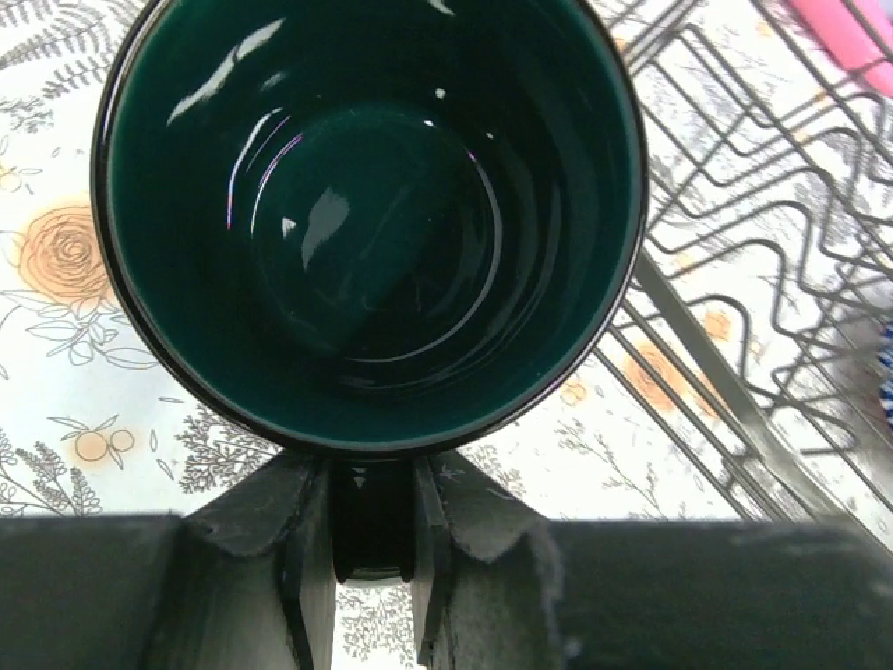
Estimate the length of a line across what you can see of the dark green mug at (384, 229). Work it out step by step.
Real span ≈ 8.9 cm
Edges: (98, 229), (642, 229)
Span in pixels = 642 − 98 = 544 px
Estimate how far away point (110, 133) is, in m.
0.095
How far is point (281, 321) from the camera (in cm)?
14.1
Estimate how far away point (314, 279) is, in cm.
14.3
